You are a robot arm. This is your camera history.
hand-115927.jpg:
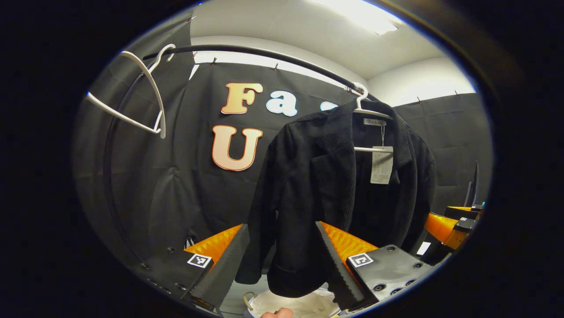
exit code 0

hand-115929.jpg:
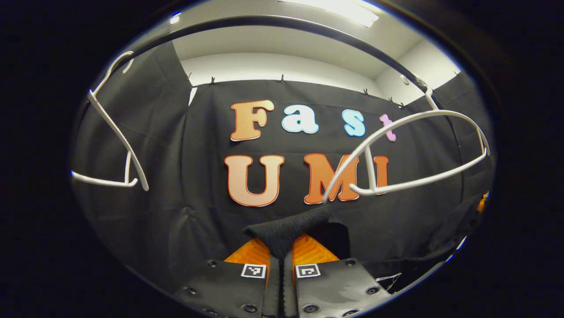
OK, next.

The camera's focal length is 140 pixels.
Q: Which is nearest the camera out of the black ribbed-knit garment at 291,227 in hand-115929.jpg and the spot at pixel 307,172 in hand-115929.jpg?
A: The black ribbed-knit garment at 291,227 in hand-115929.jpg.
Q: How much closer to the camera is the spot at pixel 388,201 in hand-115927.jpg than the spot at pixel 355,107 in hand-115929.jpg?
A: 65.1 centimetres.
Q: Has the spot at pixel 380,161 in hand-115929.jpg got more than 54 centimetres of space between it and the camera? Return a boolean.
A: True
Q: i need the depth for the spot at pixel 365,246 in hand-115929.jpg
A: 65.2 centimetres.
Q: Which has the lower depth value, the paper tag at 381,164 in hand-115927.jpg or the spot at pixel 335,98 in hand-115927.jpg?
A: The paper tag at 381,164 in hand-115927.jpg.
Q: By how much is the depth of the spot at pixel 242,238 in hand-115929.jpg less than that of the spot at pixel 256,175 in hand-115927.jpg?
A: 19.6 centimetres.
